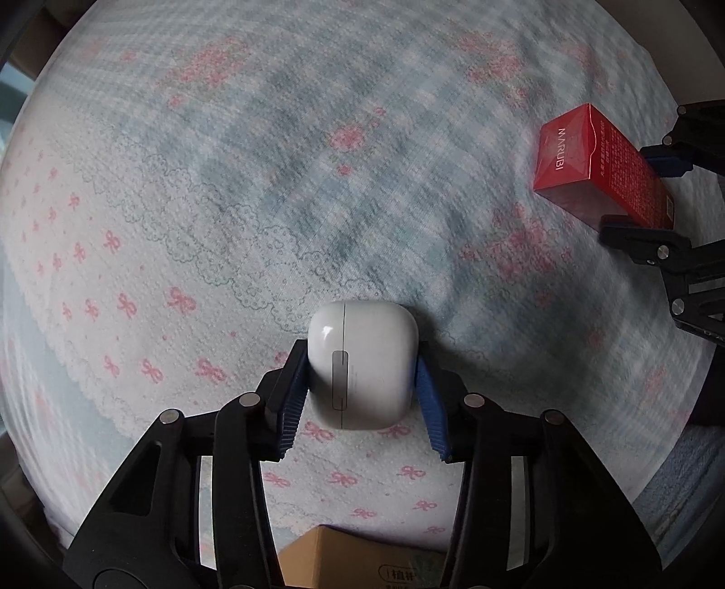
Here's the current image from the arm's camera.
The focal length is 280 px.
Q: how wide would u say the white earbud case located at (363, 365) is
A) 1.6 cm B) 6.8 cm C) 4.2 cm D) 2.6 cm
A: C) 4.2 cm
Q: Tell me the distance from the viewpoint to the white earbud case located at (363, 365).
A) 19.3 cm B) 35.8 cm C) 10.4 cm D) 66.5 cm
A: C) 10.4 cm
